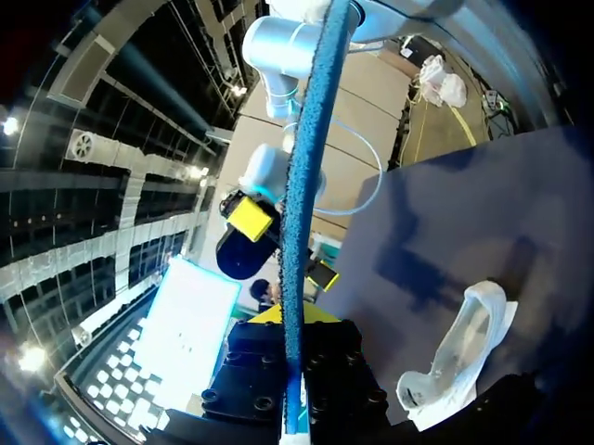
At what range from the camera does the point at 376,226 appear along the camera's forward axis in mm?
720

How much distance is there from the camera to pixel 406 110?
2013 millimetres

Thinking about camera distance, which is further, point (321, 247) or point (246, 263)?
point (321, 247)

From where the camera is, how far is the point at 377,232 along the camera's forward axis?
0.69m

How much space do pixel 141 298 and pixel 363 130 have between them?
8.90 metres

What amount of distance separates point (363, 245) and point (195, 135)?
7483mm

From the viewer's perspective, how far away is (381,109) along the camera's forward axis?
6.589ft

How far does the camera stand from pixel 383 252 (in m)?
0.61

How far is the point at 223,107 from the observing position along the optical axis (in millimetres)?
6475

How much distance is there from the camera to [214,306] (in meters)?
1.34

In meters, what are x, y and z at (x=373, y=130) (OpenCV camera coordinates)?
(0.964, -1.193, 2.073)

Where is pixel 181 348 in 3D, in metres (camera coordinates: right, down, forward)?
(-0.857, 0.913, 1.084)

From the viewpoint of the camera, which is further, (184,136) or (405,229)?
(184,136)

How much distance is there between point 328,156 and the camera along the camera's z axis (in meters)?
2.11

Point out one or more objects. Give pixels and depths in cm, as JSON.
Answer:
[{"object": "insole", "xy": [307, 177], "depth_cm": 5.0}]

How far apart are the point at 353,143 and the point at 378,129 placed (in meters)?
0.42

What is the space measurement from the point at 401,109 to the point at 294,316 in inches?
114.94

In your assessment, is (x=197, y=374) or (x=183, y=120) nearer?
(x=197, y=374)
